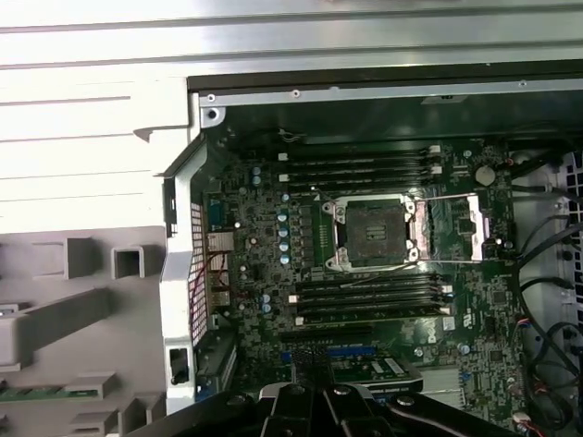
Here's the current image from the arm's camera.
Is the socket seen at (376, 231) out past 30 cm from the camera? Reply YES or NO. YES
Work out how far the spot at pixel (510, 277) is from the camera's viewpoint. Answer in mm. The spot at pixel (510, 277) sits about 369 mm away.
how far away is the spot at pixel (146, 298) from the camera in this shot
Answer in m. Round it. The camera is 0.37 m from the spot at pixel (146, 298).
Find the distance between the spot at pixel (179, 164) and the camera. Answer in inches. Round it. About 9 in.
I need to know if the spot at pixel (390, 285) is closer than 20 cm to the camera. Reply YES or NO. NO
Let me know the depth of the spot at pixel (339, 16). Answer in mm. Around 392 mm.
